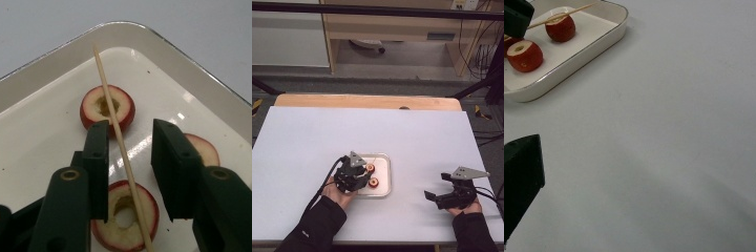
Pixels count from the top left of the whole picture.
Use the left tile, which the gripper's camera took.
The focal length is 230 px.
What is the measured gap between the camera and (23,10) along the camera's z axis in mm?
187

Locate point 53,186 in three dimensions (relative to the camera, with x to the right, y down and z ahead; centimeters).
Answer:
(-2.0, 1.6, 6.0)

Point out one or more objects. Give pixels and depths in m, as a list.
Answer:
- thin wooden skewer [117, 126]: 0.117 m

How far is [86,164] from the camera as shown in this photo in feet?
0.230

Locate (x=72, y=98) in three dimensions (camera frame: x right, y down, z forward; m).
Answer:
(-0.035, -0.018, 0.148)

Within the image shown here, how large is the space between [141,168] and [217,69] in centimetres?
9.9

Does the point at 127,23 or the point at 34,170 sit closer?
the point at 34,170

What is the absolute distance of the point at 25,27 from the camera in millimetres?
177

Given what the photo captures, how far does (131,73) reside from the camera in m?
0.162

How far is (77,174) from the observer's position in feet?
0.215

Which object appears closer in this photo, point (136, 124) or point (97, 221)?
point (97, 221)

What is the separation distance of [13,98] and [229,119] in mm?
137

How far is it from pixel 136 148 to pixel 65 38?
0.347ft

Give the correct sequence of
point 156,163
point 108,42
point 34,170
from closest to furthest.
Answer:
point 156,163 → point 34,170 → point 108,42

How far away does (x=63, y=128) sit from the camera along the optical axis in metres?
0.137

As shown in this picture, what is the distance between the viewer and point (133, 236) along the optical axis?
97mm

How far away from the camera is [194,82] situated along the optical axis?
154mm

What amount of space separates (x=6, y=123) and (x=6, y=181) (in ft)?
0.119
